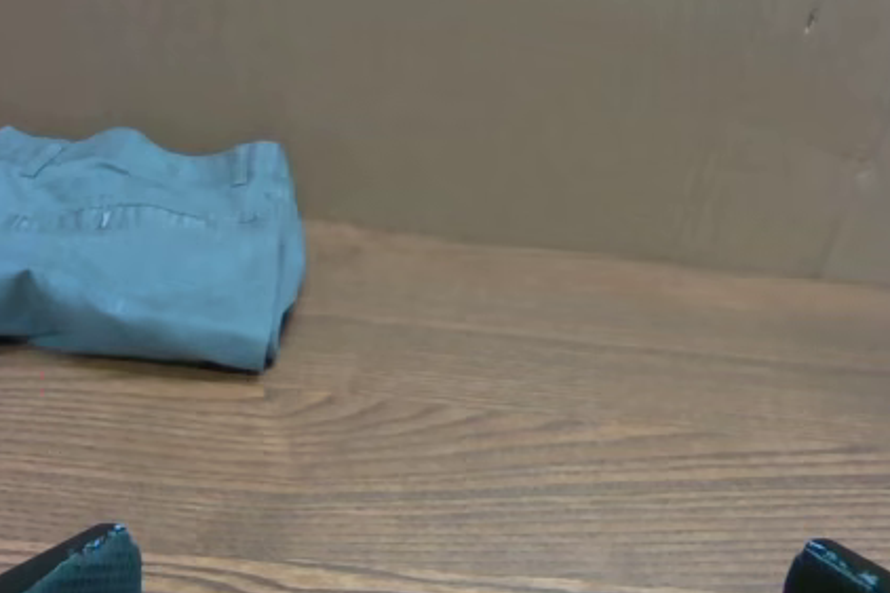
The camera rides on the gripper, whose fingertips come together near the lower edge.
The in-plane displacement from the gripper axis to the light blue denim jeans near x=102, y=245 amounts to 0.229 meters to the left and 0.072 meters down.
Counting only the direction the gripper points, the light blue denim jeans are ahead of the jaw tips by 0.331 meters.
